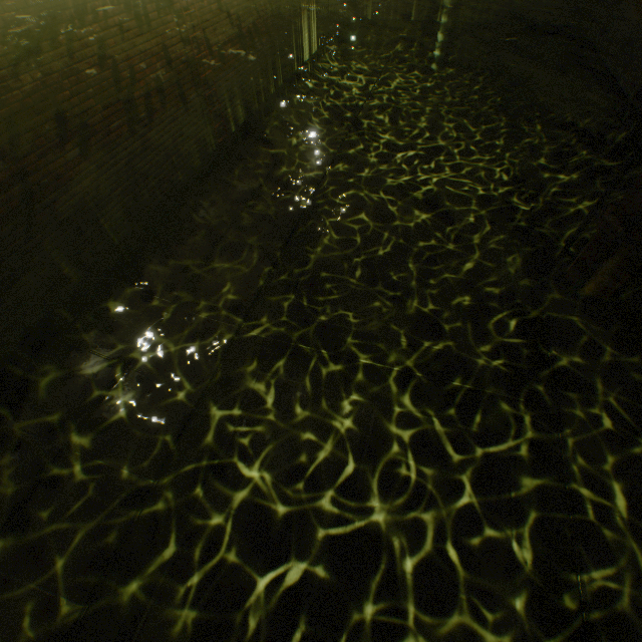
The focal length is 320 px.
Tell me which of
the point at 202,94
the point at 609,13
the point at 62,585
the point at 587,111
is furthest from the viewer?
the point at 609,13

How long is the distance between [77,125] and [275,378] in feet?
15.2

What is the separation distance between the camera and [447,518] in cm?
399

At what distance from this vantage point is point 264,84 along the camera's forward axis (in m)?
9.16

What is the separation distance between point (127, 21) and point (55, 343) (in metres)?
5.02

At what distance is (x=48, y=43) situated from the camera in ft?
13.2

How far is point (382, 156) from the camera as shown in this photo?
31.0ft

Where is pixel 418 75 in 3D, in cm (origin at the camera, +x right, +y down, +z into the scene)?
(408, -1024, 1340)

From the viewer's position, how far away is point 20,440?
13.3 feet

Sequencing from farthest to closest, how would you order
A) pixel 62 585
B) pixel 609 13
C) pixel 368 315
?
1. pixel 609 13
2. pixel 368 315
3. pixel 62 585

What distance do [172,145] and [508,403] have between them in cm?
752

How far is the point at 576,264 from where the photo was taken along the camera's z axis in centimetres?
568

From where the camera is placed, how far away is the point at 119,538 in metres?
3.73

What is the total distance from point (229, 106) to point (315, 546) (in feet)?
29.9

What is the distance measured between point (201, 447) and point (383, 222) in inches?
237

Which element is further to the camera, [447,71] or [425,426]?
[447,71]

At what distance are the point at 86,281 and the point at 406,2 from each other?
58.8ft

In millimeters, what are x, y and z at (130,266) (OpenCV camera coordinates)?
(-3336, -959, 5633)

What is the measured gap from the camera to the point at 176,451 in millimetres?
4395

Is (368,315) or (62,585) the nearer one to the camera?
(62,585)

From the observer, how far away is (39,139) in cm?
415

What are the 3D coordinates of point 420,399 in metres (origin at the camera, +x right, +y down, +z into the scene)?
(1.47, 1.16, 4.74)
